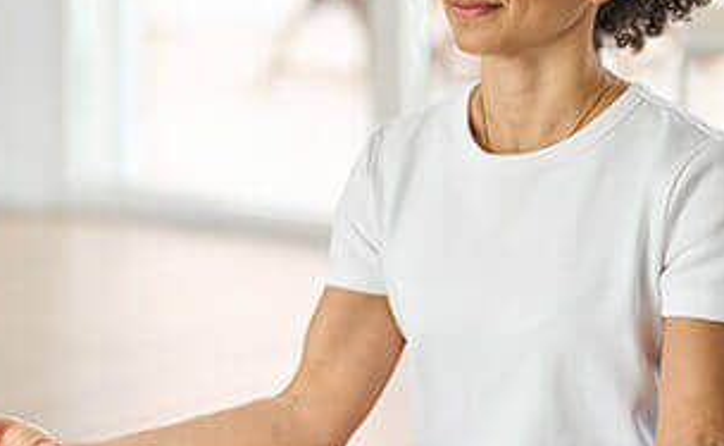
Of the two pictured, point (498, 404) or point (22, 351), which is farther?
point (22, 351)

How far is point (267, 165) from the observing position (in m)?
4.80

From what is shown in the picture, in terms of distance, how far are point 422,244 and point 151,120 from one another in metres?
3.62

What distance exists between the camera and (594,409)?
4.71 ft

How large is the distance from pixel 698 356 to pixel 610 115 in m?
0.21

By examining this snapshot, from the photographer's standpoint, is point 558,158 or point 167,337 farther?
point 167,337

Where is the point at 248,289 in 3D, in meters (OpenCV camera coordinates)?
(-0.24, 0.14, 4.05)

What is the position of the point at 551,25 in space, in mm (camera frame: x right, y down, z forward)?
(142, -148, 1443)

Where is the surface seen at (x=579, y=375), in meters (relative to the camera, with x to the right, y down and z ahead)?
(0.16, 0.11, 1.43)

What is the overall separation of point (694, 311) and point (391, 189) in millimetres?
281

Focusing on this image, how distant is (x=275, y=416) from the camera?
1553mm

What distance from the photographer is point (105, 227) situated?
15.9 feet

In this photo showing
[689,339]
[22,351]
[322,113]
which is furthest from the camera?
[322,113]

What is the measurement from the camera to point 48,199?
202 inches

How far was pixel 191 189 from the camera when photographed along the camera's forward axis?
4.97m

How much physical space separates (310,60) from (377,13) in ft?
1.03

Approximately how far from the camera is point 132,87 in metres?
5.08

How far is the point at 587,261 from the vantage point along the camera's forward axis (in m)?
1.43

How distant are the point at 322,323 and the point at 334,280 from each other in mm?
37

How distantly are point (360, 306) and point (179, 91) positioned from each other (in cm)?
346

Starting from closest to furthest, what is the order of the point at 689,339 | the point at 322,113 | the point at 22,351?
the point at 689,339 < the point at 22,351 < the point at 322,113

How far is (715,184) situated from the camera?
140 cm
